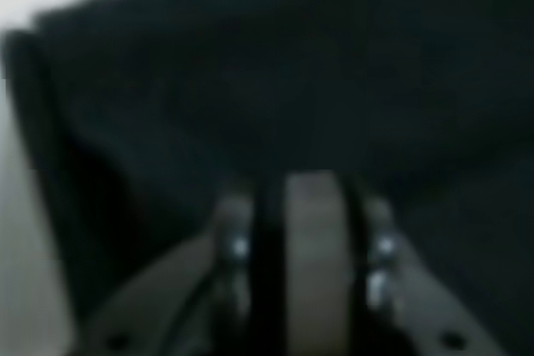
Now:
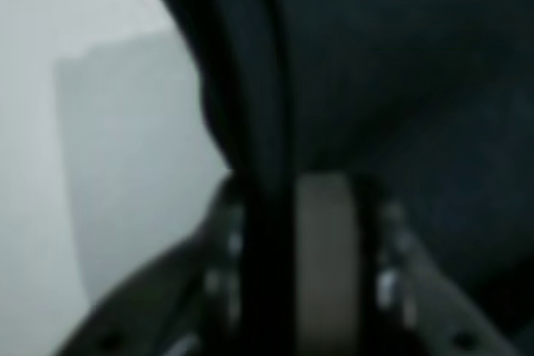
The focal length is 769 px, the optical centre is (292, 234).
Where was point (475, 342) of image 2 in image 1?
on the gripper
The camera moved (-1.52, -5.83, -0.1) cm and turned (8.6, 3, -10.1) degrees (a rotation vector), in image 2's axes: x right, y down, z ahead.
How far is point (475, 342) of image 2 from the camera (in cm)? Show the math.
Same point in image 1: it moves with the camera, so can't triangulate
Estimated depth ≈ 8.6 cm
